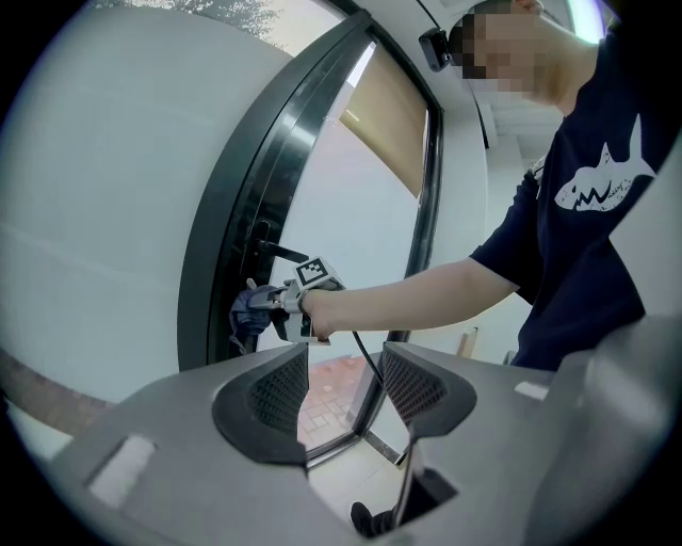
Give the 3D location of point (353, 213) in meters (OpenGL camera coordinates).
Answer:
(0.036, 0.195, -0.535)

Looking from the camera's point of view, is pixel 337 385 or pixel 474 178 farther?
pixel 474 178

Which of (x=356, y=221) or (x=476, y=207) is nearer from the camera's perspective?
(x=356, y=221)

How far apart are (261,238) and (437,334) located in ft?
3.057

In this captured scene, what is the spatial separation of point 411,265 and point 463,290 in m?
0.676

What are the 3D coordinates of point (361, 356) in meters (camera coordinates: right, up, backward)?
(0.089, -0.404, -0.696)

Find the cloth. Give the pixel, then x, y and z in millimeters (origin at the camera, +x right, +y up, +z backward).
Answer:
[250, 312], at (-195, -91, -310)

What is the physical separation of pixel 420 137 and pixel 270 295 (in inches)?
44.91

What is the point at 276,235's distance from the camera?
1.220 ft

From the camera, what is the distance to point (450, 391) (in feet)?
0.139

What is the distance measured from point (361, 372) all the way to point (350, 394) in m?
0.137

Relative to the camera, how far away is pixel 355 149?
49.1 cm

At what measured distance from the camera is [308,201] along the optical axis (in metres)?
0.426

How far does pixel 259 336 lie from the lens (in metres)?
0.393

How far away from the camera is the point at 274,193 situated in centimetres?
33.9

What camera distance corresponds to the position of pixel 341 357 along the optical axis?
60.7cm

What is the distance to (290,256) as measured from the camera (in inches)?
12.85

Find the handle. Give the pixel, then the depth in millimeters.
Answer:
(280, 253), 313 millimeters

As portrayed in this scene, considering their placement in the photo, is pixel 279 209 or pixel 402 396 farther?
pixel 279 209
